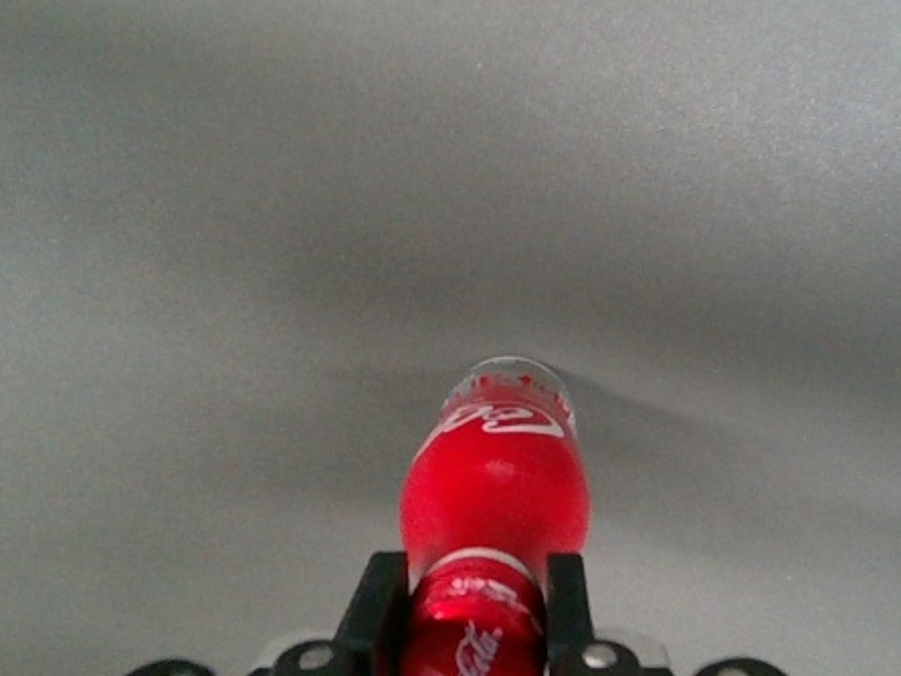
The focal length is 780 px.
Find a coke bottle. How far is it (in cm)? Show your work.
Position in the image: (487, 521)
Endpoints: (405, 547), (580, 547)
Size in pixels = 580 − 405 = 175 px
Physical size ≈ 4.1 cm
Distance = focal length × physical size / size in pixels = 780 × 4.1 / 175 = 18.3 cm
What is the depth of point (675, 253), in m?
0.304
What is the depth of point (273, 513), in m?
0.323
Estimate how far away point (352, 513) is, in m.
0.321
